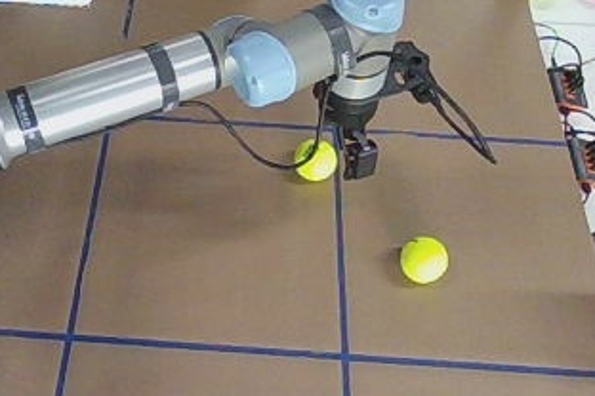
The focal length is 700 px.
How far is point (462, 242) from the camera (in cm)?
111.2
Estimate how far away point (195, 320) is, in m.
1.034
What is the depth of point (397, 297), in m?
1.056
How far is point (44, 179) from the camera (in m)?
1.176
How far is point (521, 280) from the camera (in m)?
1.073
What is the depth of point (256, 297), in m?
1.056
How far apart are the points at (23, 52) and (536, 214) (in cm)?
94.8
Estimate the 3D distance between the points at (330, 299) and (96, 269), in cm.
35.9
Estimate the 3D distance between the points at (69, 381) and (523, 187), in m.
0.783
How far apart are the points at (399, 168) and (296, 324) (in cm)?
33.6
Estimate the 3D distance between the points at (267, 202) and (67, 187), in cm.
33.1
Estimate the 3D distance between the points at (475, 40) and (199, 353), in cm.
80.7
